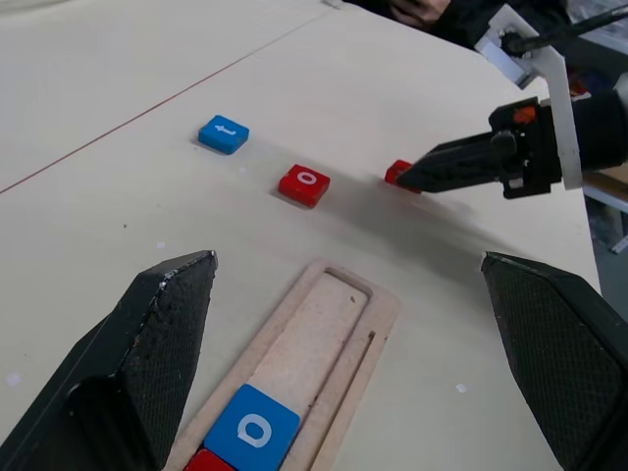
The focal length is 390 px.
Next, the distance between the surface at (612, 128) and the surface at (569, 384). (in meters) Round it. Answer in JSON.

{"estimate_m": 0.22}

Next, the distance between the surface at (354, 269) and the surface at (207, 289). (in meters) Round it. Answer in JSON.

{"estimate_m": 0.15}

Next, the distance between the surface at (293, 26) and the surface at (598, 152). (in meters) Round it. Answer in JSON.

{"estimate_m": 0.40}

